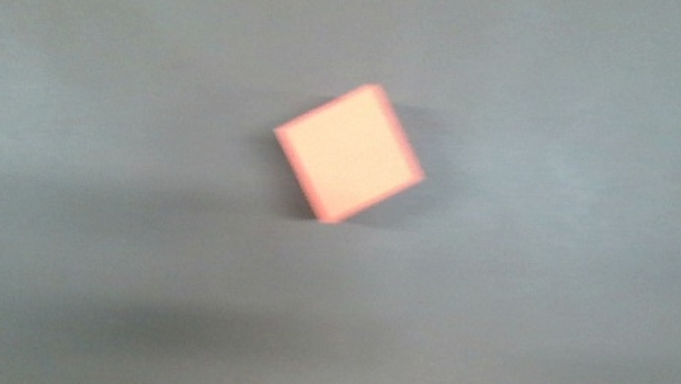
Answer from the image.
The z-distance from the camera to the orange block is 33.0 cm.
Width-wise, the orange block comes in at 6.5 cm.
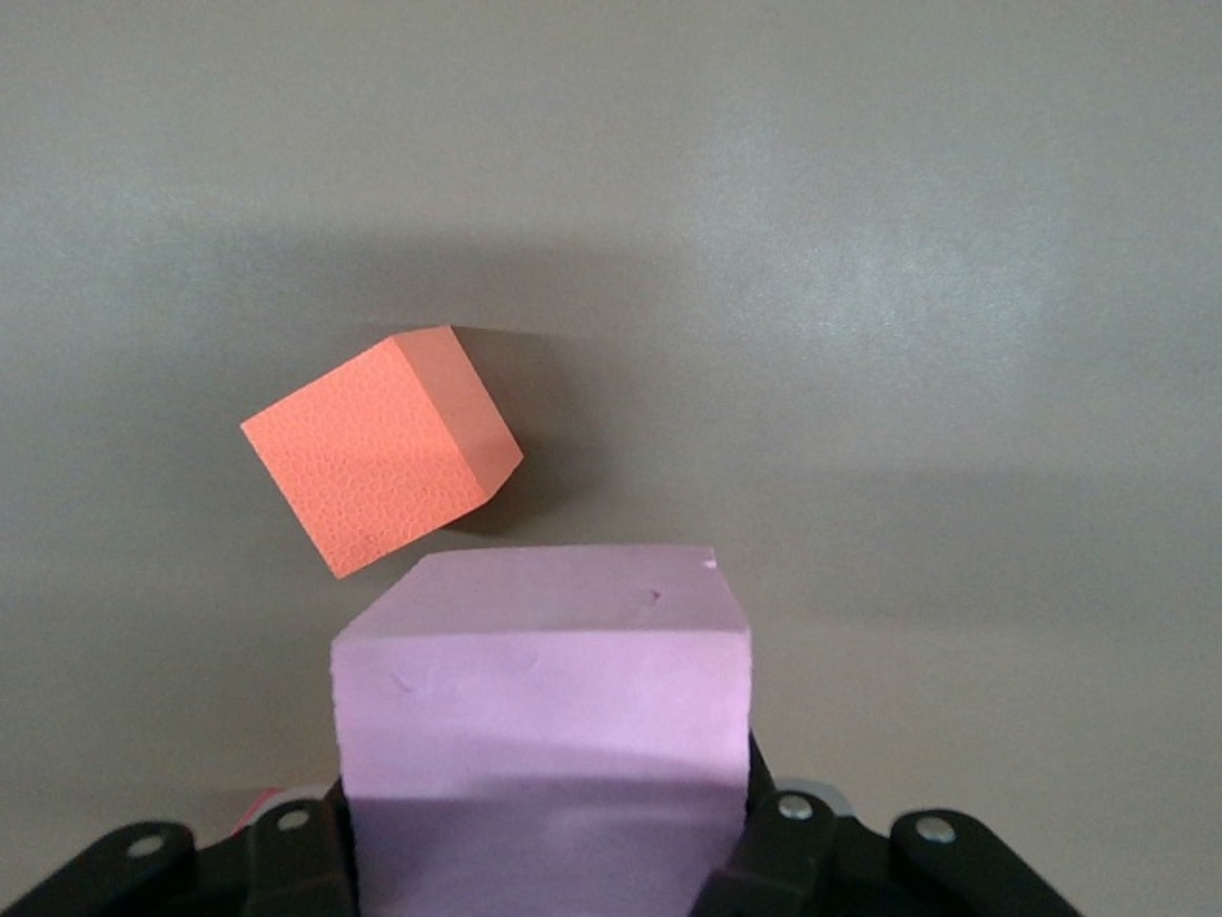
The z-distance from the camera to the pink block located at [543, 705] is 11.6 cm.
